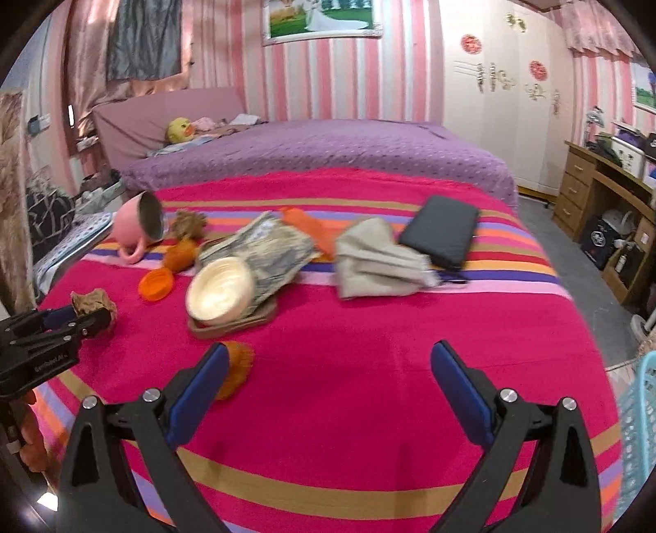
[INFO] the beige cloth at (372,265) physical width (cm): 7.8
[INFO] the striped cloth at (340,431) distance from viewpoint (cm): 12.4
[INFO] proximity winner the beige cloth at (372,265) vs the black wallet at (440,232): beige cloth
